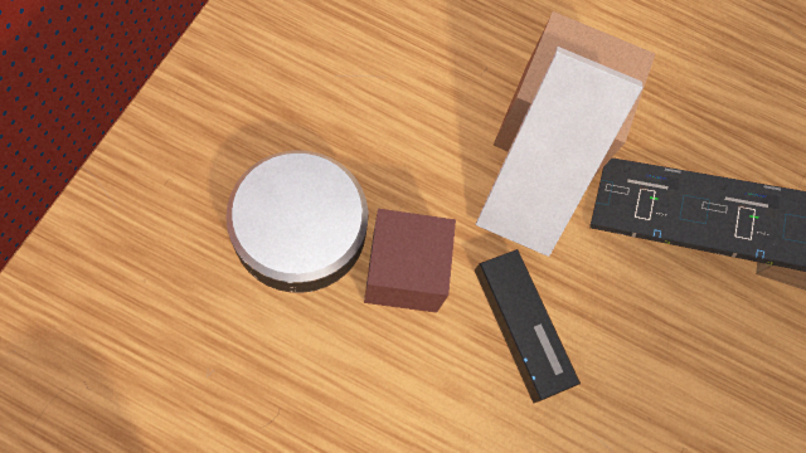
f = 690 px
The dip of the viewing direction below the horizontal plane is 70°.
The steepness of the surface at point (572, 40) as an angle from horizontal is 0°.
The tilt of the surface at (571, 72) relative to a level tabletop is 51°.
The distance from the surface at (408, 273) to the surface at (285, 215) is 0.08 meters.
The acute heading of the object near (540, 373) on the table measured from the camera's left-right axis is 68°.
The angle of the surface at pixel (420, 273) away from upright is 90°.
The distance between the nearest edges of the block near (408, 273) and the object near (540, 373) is 0.02 meters.
